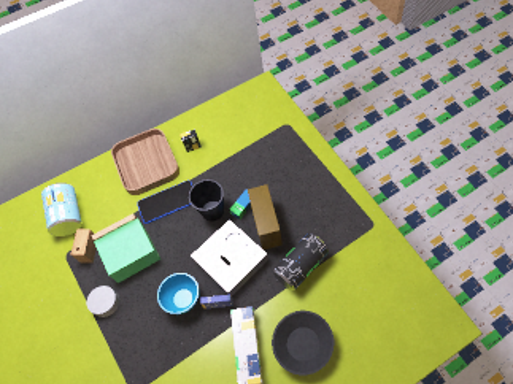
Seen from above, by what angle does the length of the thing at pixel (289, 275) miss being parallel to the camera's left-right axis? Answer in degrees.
45°

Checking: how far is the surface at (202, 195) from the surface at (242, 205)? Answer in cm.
9.9 cm

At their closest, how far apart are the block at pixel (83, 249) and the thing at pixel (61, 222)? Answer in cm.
2.1 cm

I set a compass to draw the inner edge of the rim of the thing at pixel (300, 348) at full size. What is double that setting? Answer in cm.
12.0 cm

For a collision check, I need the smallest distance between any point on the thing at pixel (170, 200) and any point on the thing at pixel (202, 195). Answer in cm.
1.8 cm

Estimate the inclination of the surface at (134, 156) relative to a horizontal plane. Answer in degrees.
0°

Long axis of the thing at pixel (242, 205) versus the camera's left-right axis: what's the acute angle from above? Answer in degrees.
53°

